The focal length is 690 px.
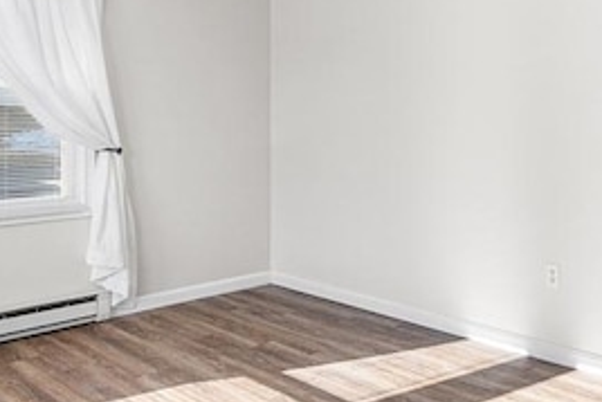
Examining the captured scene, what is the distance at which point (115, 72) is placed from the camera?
479 centimetres

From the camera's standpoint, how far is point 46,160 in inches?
184

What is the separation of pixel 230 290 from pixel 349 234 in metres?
1.07

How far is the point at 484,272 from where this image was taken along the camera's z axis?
13.1 feet

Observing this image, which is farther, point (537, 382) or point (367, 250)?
point (367, 250)

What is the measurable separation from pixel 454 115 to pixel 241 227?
2.08 m

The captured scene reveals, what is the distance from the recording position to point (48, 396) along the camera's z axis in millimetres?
3646

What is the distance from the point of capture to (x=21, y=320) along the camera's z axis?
452cm

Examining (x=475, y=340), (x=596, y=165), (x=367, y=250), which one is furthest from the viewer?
(x=367, y=250)

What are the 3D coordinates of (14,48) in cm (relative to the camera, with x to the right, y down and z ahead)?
(-161, -90, 433)

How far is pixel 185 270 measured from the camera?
5238 mm

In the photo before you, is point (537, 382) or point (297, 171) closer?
point (537, 382)

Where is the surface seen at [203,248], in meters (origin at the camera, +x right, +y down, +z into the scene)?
(-0.67, 0.33, 5.32)

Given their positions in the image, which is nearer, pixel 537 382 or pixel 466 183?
pixel 537 382

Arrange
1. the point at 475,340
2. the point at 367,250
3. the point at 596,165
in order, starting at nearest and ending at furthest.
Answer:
the point at 596,165
the point at 475,340
the point at 367,250

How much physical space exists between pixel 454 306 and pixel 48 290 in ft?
8.18

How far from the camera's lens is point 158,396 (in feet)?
11.6

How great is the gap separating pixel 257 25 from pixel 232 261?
5.92 ft

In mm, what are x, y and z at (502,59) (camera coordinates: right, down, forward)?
(1140, -801, 3752)

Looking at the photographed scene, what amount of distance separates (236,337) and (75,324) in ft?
3.54

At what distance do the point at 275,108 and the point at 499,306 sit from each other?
246 cm

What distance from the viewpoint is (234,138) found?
5.38 meters

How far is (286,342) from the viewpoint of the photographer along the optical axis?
422 cm
